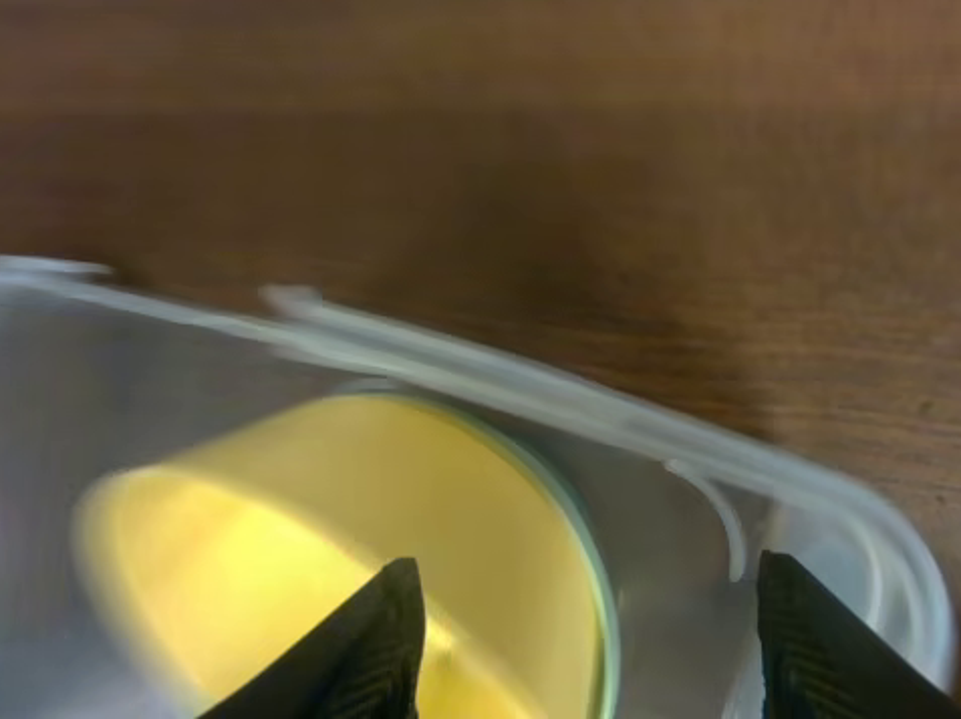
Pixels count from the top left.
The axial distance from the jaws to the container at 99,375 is 5.8 inches.
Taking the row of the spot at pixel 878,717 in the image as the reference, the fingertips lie above it.
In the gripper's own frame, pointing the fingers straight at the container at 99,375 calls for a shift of 7.1 inches to the left and 1.5 inches down.
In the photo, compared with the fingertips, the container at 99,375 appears higher.
